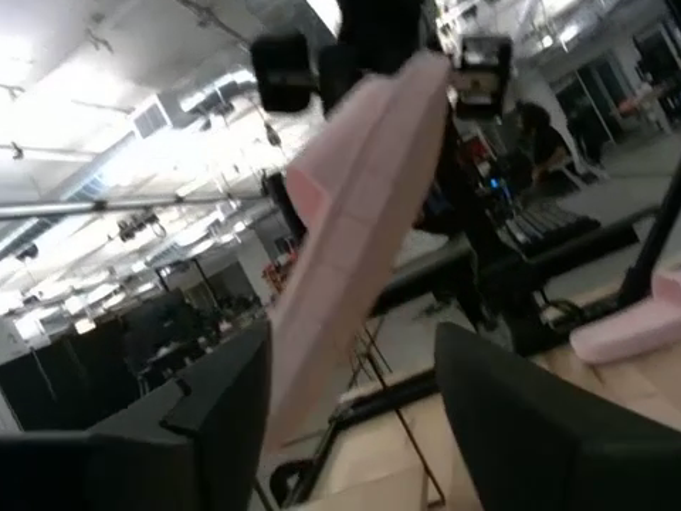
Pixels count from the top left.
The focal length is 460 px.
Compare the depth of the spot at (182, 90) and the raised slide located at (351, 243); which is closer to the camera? the raised slide located at (351, 243)
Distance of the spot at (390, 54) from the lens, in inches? 11.5 inches
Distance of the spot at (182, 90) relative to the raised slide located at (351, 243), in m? 4.066 metres
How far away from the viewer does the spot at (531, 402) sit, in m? 0.070 metres
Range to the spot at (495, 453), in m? 0.079 metres
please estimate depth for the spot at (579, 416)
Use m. 0.064 metres
